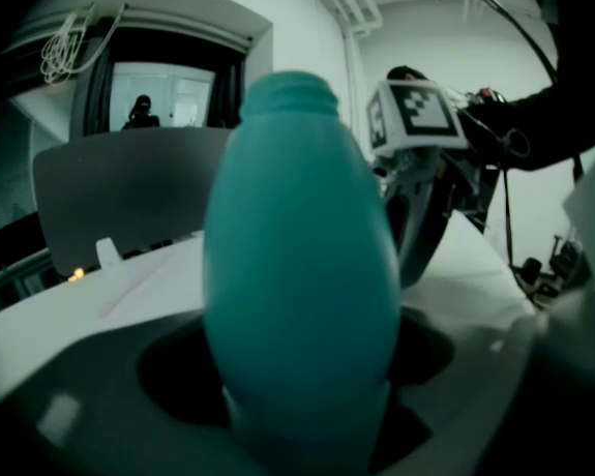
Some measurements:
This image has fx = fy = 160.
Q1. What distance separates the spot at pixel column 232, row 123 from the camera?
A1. Approx. 71.6 centimeters

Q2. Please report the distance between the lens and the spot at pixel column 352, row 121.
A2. Approx. 127.1 centimeters

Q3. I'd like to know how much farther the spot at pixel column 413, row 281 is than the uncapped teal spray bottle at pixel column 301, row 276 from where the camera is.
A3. Approx. 7.2 centimeters

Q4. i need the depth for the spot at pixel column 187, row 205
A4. Approx. 29.9 centimeters

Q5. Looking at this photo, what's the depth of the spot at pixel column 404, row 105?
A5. Approx. 8.4 centimeters

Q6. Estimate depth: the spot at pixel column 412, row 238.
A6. Approx. 11.0 centimeters

